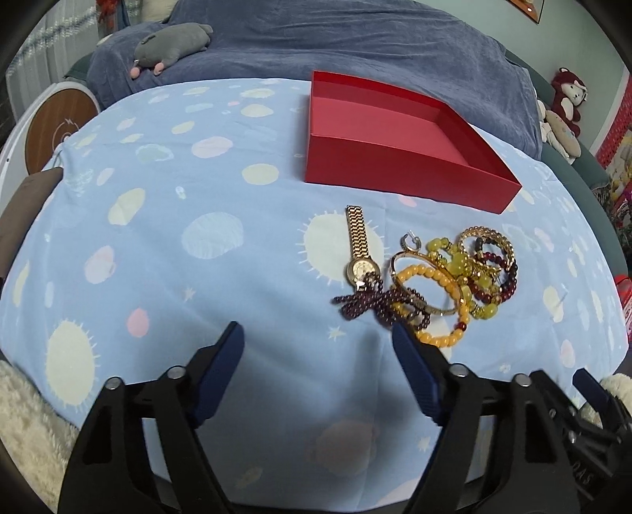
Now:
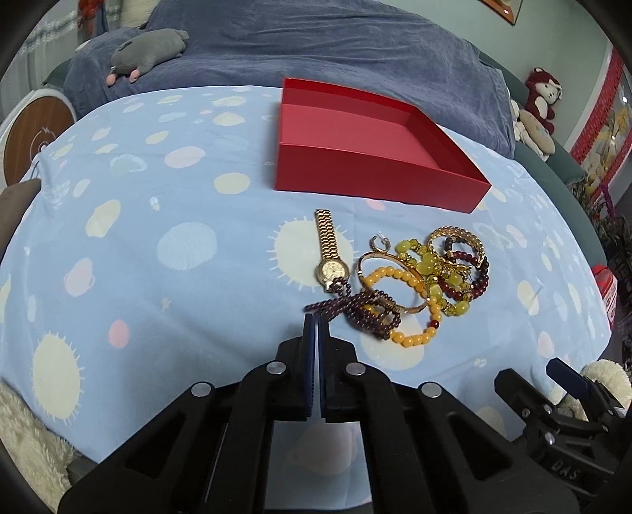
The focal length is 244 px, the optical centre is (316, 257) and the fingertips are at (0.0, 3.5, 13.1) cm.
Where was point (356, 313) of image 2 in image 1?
[385, 310]
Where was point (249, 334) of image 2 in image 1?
[274, 328]
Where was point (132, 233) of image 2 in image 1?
[157, 222]
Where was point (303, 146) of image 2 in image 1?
[334, 138]
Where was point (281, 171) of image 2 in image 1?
[311, 163]
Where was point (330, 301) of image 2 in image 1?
[360, 296]
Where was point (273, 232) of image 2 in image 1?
[303, 225]
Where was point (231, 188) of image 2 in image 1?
[260, 179]
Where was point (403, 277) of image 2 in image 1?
[434, 276]
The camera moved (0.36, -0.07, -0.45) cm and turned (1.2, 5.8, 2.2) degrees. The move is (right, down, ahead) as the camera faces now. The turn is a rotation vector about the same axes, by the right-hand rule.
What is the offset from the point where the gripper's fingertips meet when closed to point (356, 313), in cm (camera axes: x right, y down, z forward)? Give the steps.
Same point in image 1: (385, 310)
Lens distortion: small
Corrected for the turn = (385, 310) rotated by (-1.2, -5.8, -2.2) degrees = (361, 312)
Disparity in x = 361 - 356 = 5 px, too small to triangulate
Depth by eye ≈ 15.1 cm
Right of the camera = (x - centre x) · depth / focal length = (356 - 316) · 15.1 / 244 = 2.5 cm
Down from the camera = (y - centre y) · depth / focal length = (313 - 257) · 15.1 / 244 = 3.5 cm
From the fingertips = (right, down, depth) - fingertips = (2.5, 3.5, 15.1) - (0.0, 3.5, 13.1) = (2.5, 0.0, 2.0) cm
Would the fingertips close on that exact spot? no
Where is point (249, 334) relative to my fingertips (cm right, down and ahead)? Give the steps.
Same point in image 1: (274, 328)
Lens distortion: small
Corrected for the turn = (274, 328) rotated by (-1.2, -5.8, -2.2) degrees = (251, 337)
Disparity in y = 337 - 334 = 3 px, too small to triangulate
Depth by eye ≈ 13.6 cm
Right of the camera ≈ -4.0 cm
Down from the camera ≈ 4.6 cm
From the fingertips = (right, down, depth) - fingertips = (-4.0, 4.6, 13.6) - (0.0, 3.5, 13.1) = (-4.0, 1.1, 0.5) cm
Would the fingertips close on that exact spot? maybe
